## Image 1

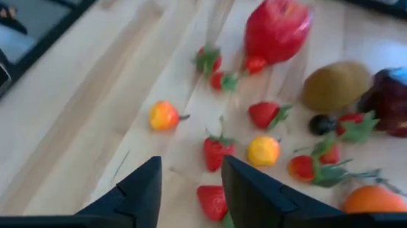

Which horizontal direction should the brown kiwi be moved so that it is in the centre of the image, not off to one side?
Left.
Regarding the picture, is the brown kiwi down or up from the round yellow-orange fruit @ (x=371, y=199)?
Up.
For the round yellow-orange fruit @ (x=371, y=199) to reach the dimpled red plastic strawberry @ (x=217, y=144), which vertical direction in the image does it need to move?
Up.
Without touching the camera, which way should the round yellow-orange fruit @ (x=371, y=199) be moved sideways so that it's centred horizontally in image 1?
Left.
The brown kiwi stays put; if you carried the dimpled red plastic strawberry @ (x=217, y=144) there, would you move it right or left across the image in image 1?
Right.
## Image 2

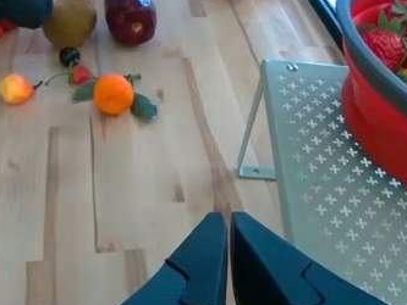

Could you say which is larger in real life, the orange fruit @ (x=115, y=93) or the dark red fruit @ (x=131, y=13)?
The dark red fruit.
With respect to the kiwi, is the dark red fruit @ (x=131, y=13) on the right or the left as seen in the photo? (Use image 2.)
Right.
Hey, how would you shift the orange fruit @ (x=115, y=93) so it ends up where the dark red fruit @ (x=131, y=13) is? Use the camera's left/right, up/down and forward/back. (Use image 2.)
Right 7 millimetres, up 109 millimetres and forward 61 millimetres.
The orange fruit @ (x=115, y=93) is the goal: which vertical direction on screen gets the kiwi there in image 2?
Down.
